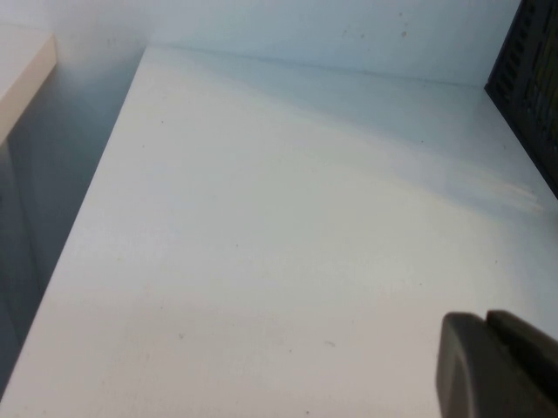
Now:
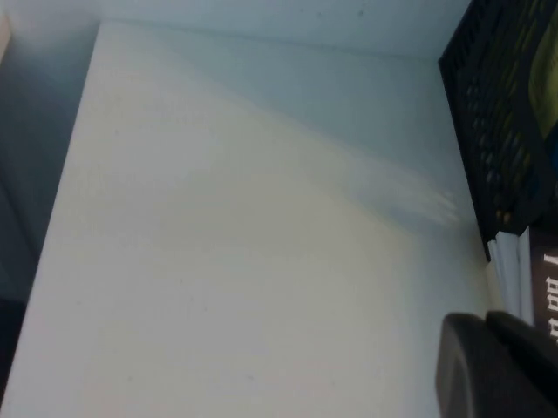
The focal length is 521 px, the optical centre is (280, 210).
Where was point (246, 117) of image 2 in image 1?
[294, 119]
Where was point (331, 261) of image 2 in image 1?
[405, 238]
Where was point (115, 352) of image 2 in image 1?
[156, 309]
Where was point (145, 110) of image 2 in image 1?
[190, 108]
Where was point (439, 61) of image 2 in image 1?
[486, 87]
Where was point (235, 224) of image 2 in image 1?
[291, 200]
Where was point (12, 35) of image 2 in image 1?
[57, 62]
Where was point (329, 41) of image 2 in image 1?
[372, 67]
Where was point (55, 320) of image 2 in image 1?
[85, 274]
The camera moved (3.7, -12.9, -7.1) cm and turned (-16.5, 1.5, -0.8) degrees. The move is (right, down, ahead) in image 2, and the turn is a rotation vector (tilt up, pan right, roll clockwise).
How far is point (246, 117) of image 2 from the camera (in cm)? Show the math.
Match in image 1: (294, 119)
Lens distortion: small
Without the rotation = (294, 119) rotated by (16.5, -1.5, 0.8) degrees = (283, -49)
Shift in y = -49 - 117 = -166 px
Pixels from centre = -49 - 210 = -259 px
Depth = (focal length * move down - pixels from centre * move ahead) / shift = (521 * (-12.9) - (-259) * (-7.1)) / (-166) = (-6720.9 - 1838.9) / (-166) = -8559.8 / (-166) = 51.6 cm
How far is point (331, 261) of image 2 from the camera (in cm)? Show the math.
Match in image 1: (405, 238)
Lens distortion: small
Without the rotation = (405, 238) rotated by (16.5, -1.5, 0.8) degrees = (394, 88)
Shift in y = 88 - 261 = -173 px
Pixels from centre = 88 - 210 = -122 px
Depth = (focal length * move down - pixels from centre * move ahead) / shift = (521 * (-12.9) - (-122) * (-7.1)) / (-173) = (-6720.9 - 866.2) / (-173) = -7587.1 / (-173) = 43.9 cm
